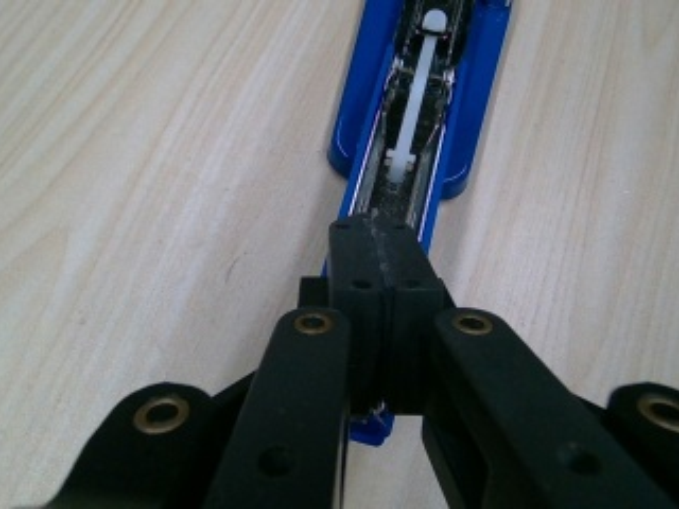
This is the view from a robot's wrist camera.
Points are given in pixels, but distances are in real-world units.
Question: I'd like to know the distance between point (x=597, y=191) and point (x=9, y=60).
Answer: 0.228 m.

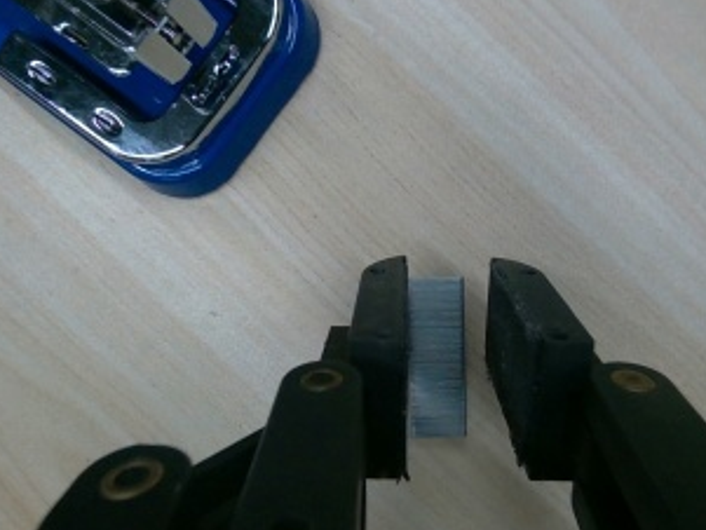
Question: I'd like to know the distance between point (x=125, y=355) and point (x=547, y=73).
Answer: 0.124 m.

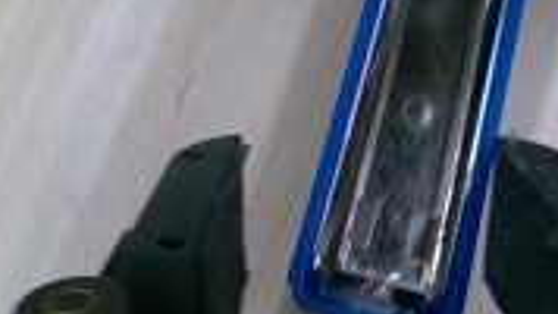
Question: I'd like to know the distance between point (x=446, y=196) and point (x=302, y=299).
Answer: 0.024 m.

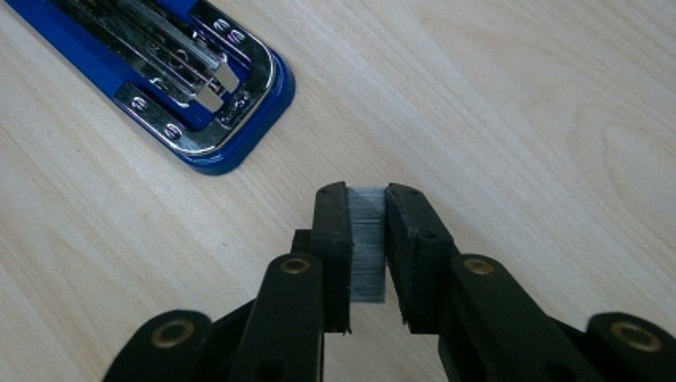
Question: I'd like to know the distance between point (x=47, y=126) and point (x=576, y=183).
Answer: 0.223 m.

